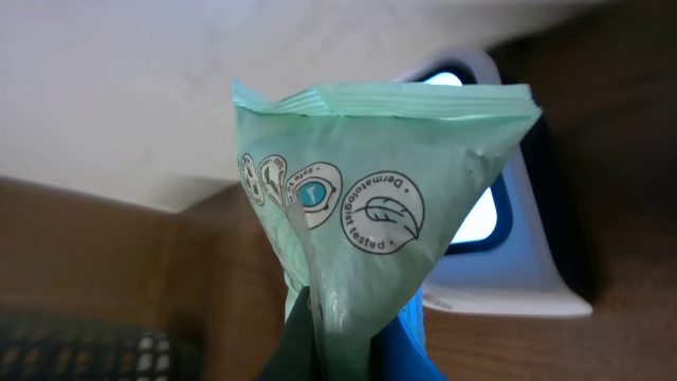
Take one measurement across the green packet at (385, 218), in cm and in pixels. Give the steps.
Actual span ≈ 5.6 cm
Edges: (385, 325), (386, 83)
Span in the image = √((386 - 385)² + (325 - 83)²) = 242 px
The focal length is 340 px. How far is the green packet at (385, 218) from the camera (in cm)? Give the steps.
Distance = focal length · actual span / span in the image = 340 · 5.6 / 242 = 7.9 cm
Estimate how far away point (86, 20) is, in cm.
22.0
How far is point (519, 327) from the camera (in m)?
0.178
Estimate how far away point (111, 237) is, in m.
0.738
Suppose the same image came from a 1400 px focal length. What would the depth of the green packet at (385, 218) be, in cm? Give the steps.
Distance = focal length · actual span / span in the image = 1400 · 5.6 / 242 = 32.4 cm
